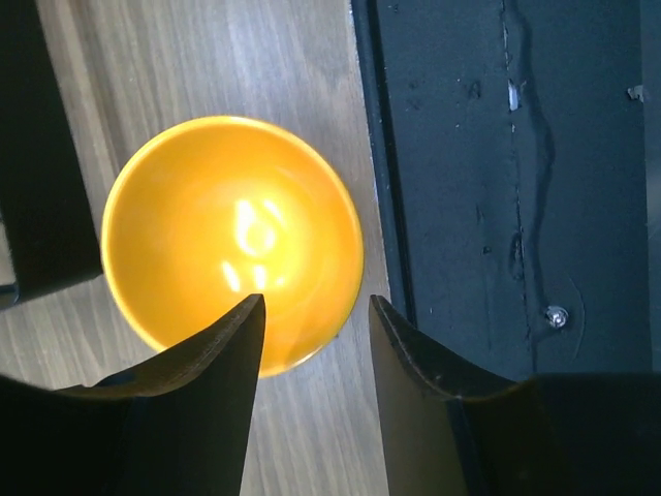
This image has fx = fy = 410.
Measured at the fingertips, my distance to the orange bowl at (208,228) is 8 centimeters.
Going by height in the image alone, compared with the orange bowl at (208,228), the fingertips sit lower.
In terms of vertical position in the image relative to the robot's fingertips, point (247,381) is further down.
